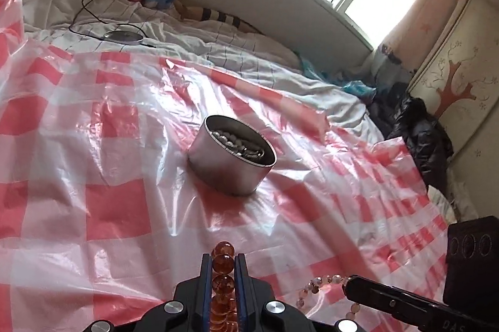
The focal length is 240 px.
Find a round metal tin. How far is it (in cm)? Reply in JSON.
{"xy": [231, 161], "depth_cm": 23.8}
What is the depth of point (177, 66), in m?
0.399
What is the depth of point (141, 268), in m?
0.169
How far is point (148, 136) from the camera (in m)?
0.245
